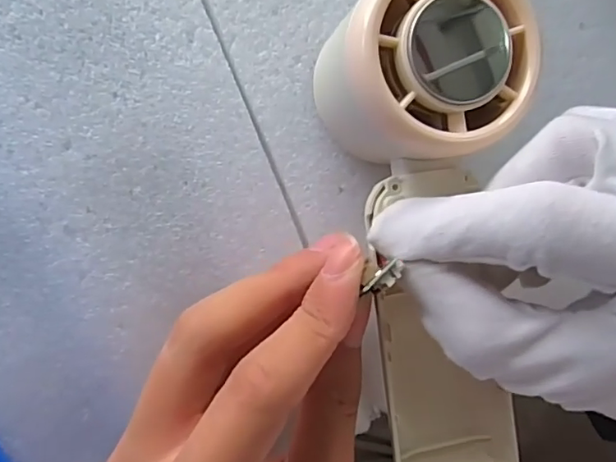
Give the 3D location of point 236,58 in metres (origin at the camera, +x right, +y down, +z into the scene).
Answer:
(-0.025, -0.061, 0.185)

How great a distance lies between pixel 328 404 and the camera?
15.7cm

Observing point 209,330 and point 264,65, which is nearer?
point 209,330

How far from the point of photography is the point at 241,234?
193mm

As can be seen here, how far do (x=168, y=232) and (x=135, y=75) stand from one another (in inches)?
2.19

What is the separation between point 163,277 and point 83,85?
0.071m

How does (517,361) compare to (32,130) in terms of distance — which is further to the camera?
(32,130)

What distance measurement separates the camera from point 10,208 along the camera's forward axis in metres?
0.180

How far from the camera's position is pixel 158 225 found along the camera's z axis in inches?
7.41

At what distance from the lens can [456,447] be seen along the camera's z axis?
0.619 ft

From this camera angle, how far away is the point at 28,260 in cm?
18.4

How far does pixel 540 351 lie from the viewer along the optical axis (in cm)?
14.3

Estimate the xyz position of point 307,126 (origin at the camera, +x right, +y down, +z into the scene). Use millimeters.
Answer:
(0, -38, 192)

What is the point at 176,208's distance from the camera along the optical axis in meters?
0.189

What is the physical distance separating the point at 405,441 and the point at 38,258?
14.0 cm

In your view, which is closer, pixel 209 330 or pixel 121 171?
pixel 209 330

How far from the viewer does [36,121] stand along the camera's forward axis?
0.177m

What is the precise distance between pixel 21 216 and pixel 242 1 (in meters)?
0.106

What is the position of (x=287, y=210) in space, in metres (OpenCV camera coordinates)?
(-0.008, -0.008, 0.194)

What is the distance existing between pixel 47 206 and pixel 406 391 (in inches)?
5.37

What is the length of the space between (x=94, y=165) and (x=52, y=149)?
0.014 meters
